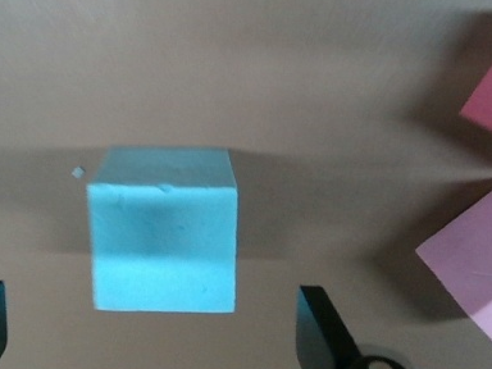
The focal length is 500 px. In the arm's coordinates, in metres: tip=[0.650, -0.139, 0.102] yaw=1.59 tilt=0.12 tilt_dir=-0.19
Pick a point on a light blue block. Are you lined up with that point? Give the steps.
Light blue block: pixel (160, 203)
Spot straight below the gripper: (161, 245)
Error right in the picture ≈ -0.001 m
Error up in the picture ≈ 0.019 m
Picture right, in the arm's axes = (cos(yaw), sin(yaw)) = (cos(1.59), sin(1.59)) = (-0.019, 1.000)
Picture up, in the arm's axes = (-sin(yaw), cos(yaw)) = (-1.000, -0.019)
Move = error right * picture right + error up * picture up = -0.001 * (-0.019, 1.000) + 0.019 * (-1.000, -0.019) = (-0.019, -0.001) m
New position = tip + move = (0.650, -0.139) + (-0.019, -0.001) = (0.631, -0.140) m
Length of the move = sqrt((-0.019)^2 + (-0.001)^2) = 0.019 m
Lined up (within 0.02 m)? 0.019 < 0.02, so yes
